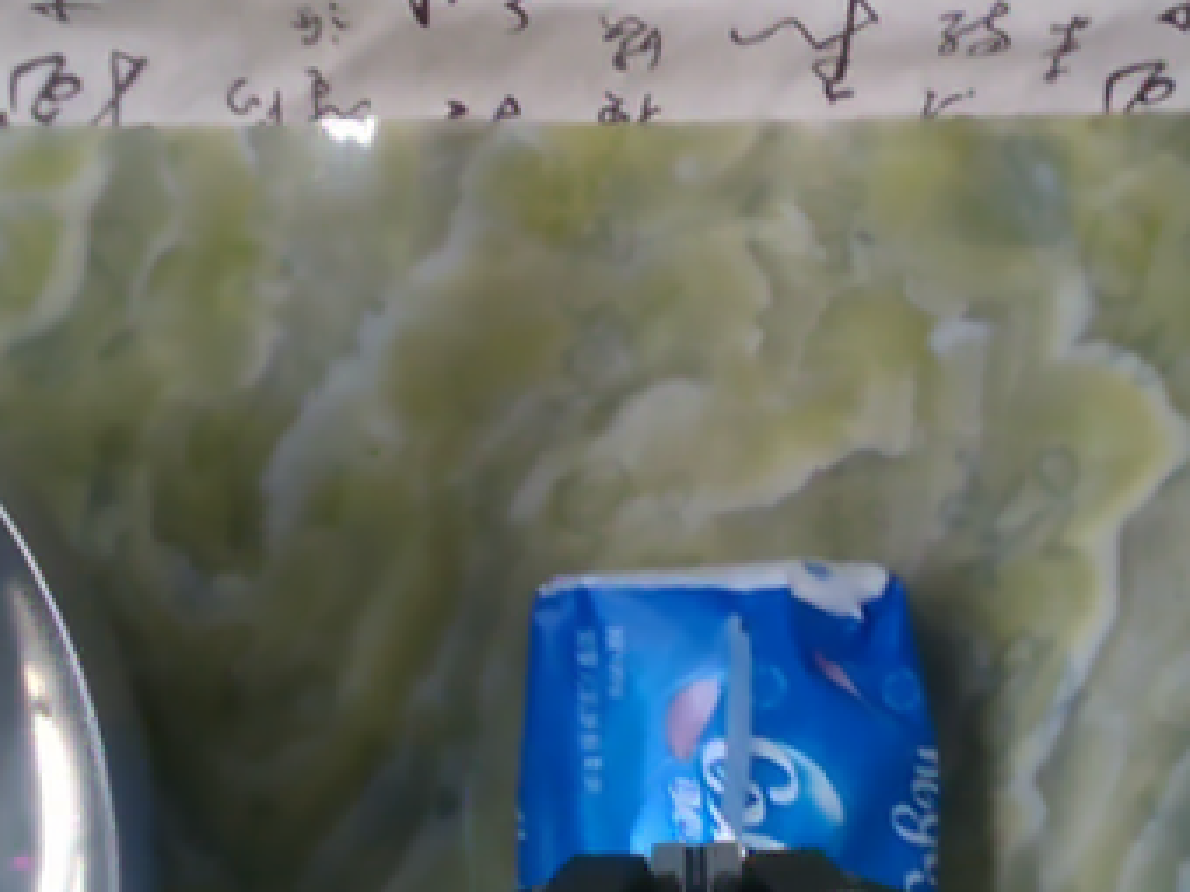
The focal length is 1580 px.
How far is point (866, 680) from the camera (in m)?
0.40
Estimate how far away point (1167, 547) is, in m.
0.44
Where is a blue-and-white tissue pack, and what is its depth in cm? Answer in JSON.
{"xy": [694, 662], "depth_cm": 39.4}
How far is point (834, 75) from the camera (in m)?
0.44
